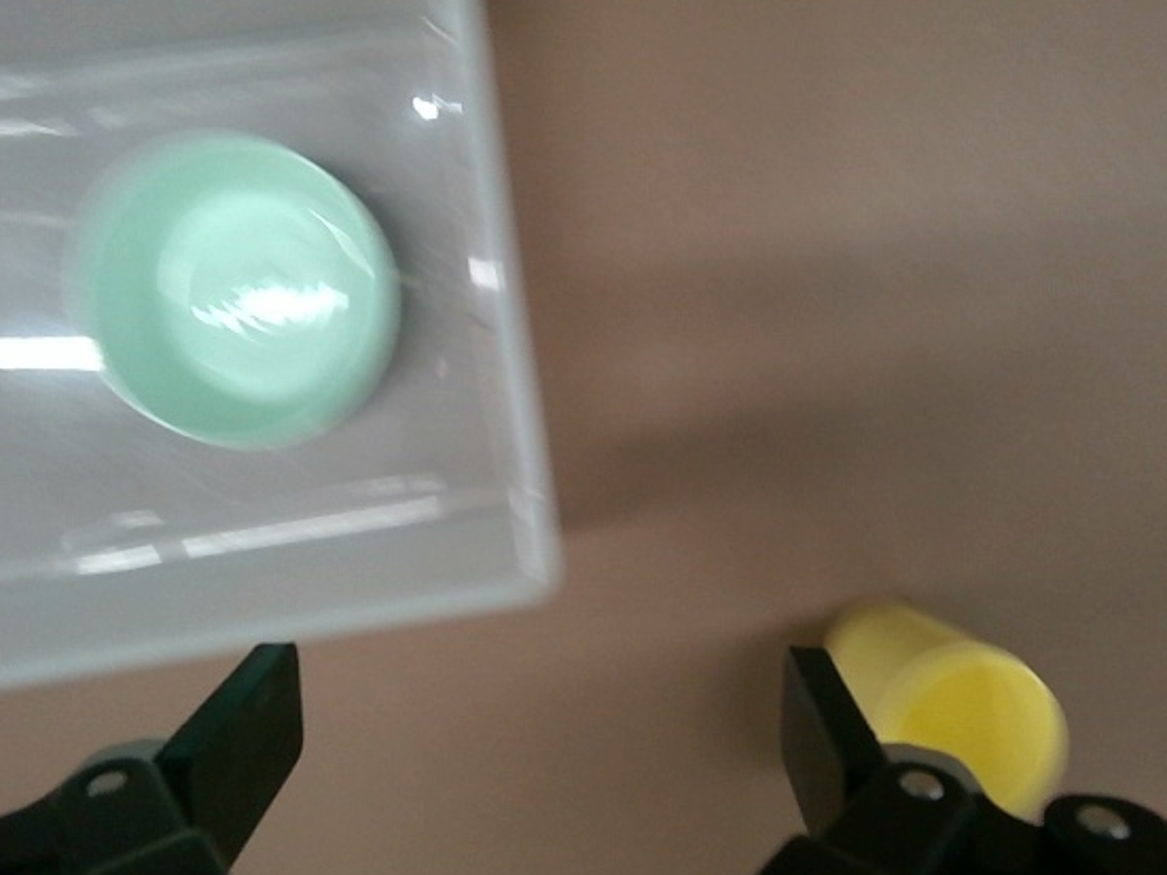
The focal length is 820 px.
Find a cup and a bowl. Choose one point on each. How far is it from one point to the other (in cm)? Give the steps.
Cup: at (958, 698), depth: about 35.3 cm
Bowl: at (238, 284), depth: about 36.0 cm
Difference across the image: about 36.2 cm
Depth difference = 36.0 - 35.3 = 0.7 cm
Total distance = sqrt(difference across the image^2 + depth difference^2) = sqrt(36.2^2 + 0.7^2) = 36.2 cm
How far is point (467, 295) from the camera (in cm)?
37.0
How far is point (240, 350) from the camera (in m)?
0.363
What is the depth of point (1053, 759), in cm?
32.4
